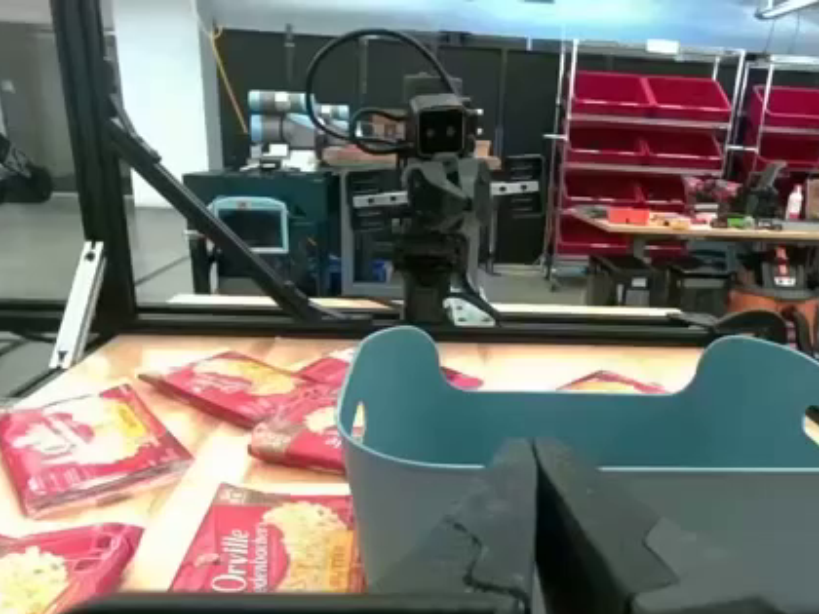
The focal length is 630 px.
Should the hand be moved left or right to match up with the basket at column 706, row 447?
Right.
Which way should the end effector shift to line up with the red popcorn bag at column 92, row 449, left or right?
Left.
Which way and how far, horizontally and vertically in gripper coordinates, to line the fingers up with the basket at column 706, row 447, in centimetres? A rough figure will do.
15 cm right, then 15 cm down.
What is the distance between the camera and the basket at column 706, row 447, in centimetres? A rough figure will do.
Roughly 42 cm.
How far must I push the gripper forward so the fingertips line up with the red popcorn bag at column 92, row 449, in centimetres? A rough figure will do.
Roughly 30 cm.
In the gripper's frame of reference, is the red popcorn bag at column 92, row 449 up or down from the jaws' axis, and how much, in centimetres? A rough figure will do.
17 cm down.
